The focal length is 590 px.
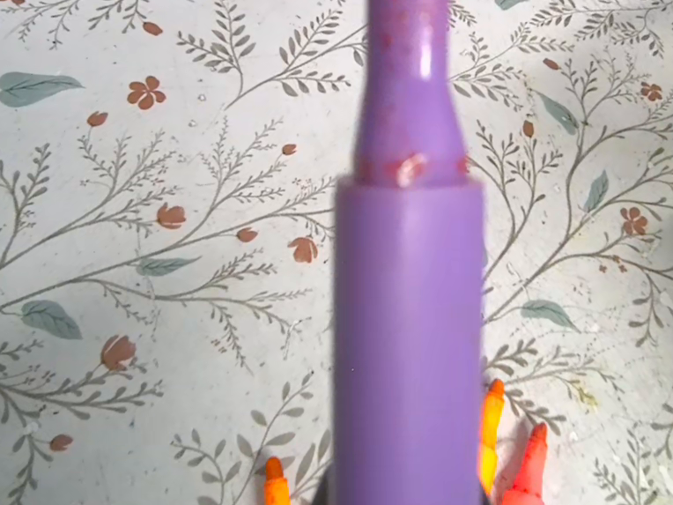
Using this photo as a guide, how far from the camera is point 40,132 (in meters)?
0.260

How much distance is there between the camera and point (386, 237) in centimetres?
5.3

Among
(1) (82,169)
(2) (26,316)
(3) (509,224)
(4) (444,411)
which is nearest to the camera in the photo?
(4) (444,411)

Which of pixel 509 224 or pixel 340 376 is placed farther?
pixel 509 224

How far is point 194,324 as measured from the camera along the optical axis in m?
0.239

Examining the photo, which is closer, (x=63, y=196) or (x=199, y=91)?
(x=63, y=196)

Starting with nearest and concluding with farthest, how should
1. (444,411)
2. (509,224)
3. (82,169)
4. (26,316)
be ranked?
(444,411) → (26,316) → (82,169) → (509,224)

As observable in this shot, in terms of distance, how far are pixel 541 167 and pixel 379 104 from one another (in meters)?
0.261

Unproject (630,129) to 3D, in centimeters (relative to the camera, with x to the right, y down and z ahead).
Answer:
(16.5, -6.4, 31.1)

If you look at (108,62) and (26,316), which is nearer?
(26,316)

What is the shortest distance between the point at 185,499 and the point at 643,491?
17.2 centimetres

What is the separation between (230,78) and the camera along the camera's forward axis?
0.933 feet

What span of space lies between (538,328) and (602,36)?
0.616 feet

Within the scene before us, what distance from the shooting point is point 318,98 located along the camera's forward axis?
288 mm

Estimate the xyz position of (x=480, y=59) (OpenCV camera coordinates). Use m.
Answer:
(0.081, -0.101, 0.314)

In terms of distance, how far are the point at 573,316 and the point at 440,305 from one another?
0.232 metres

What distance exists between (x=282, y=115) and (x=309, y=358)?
10.7 cm

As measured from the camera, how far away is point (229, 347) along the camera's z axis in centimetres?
23.8

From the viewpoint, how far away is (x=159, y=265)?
0.246 meters

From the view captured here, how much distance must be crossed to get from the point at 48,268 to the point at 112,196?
1.37 inches

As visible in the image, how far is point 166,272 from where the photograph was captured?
245 millimetres

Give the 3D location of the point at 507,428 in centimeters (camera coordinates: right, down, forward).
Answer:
(6.9, 6.3, 24.1)

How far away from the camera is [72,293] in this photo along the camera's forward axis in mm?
237
